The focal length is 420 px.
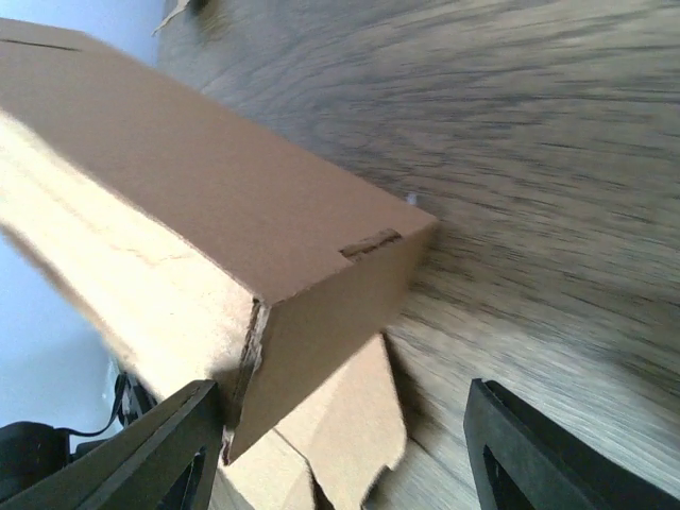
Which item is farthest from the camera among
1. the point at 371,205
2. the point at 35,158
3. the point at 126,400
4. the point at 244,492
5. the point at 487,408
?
the point at 126,400

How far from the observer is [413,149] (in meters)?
0.166

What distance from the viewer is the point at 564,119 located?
0.119 metres

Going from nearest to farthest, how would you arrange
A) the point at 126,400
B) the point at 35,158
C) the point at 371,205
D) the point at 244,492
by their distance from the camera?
the point at 35,158
the point at 371,205
the point at 244,492
the point at 126,400

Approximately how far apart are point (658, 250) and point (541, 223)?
3.0 centimetres

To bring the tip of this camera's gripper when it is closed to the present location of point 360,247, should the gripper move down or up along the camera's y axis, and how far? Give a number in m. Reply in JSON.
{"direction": "up", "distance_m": 0.037}

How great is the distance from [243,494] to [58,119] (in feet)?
0.773

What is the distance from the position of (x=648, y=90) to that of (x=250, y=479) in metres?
0.265

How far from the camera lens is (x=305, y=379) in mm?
116

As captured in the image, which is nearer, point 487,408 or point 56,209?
point 487,408

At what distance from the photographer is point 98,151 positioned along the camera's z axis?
0.106m

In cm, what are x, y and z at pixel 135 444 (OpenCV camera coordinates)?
(-3.1, 2.9, 6.4)

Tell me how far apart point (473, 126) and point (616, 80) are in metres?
0.044

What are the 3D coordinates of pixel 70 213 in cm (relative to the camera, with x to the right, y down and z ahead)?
(-7.0, -1.1, 10.8)

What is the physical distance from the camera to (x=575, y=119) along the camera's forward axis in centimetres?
11.7

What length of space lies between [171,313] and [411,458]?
10.9 centimetres

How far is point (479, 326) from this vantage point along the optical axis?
13.7 centimetres

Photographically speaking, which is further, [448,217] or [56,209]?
[448,217]

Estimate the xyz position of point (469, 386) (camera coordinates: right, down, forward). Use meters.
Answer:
(0.044, 0.044, 0.138)

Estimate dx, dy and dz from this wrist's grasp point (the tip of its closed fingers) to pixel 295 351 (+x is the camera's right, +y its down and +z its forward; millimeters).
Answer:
(-11, -12, 2)

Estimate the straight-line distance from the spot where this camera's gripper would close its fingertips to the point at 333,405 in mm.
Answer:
104

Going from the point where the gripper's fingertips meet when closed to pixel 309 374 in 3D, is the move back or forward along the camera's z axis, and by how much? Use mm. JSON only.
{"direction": "forward", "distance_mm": 22}

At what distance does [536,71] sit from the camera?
12.7cm

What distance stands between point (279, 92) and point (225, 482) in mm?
264

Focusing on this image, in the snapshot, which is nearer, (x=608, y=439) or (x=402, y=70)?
(x=608, y=439)

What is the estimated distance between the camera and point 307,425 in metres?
0.208

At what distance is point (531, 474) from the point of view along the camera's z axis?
68mm
